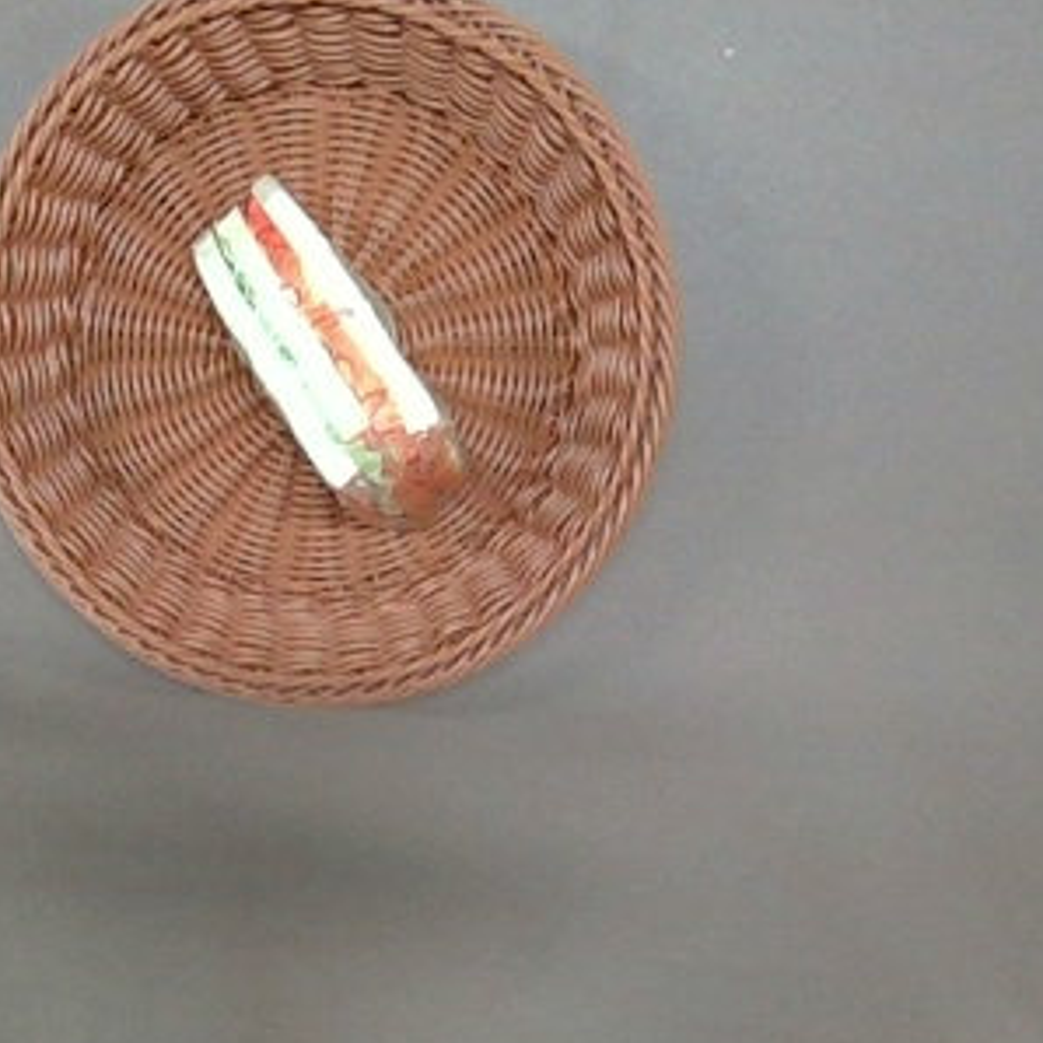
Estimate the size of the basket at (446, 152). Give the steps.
Real size ≈ 29.0 cm
Edge pixels: (61, 75), (576, 590)
Apparent size = √((576 − 61)² + (590 − 75)²) = 728 px
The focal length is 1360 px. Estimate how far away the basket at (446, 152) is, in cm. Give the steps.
Depth = focal length × real size / apparent size = 1360 × 29.0 / 728 = 54.2 cm
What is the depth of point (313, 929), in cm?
68.0
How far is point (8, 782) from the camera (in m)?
0.66
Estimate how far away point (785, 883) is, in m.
0.67
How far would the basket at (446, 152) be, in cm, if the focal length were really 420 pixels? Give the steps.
Depth = focal length × real size / apparent size = 420 × 29.0 / 728 = 16.7 cm
